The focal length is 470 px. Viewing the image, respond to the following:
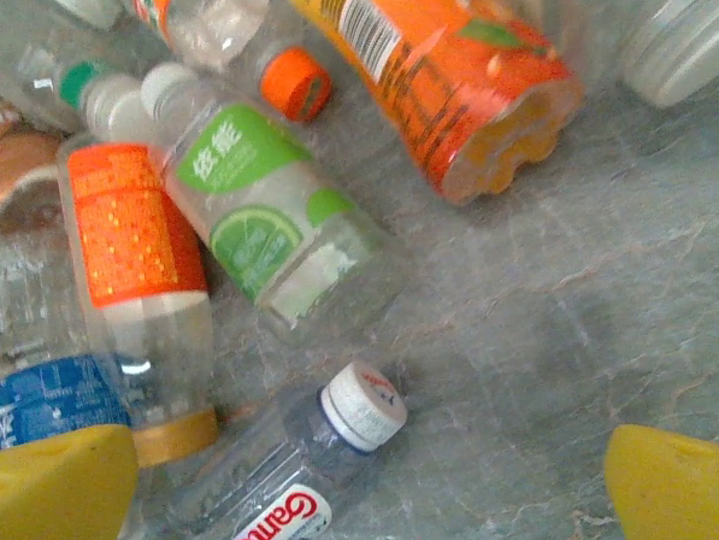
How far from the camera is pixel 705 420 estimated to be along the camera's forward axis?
16.4 cm

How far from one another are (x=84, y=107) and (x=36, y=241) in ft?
0.244

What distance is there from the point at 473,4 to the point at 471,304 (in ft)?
0.374

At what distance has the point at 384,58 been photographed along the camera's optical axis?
168 millimetres

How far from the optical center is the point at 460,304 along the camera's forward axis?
0.667 feet

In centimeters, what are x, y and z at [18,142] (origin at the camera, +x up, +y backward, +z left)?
(6.9, -25.7, 18.5)

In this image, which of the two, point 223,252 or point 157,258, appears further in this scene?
point 157,258

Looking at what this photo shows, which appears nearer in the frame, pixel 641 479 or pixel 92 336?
pixel 641 479

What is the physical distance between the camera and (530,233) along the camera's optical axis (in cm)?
19.5

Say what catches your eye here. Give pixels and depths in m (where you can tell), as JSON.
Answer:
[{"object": "clear white-capped bottle", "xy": [280, 491]}, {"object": "green-label bottle", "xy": [269, 219], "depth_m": 0.180}]

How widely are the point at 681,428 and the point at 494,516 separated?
78 millimetres

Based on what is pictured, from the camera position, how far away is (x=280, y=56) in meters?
0.218

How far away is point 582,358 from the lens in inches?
7.16

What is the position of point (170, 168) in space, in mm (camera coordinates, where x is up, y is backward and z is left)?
(45, -207, 83)

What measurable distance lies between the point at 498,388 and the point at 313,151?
0.477 feet

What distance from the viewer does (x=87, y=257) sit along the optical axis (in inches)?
8.42

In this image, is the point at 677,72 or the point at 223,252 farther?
the point at 223,252

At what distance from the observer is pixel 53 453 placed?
78 millimetres
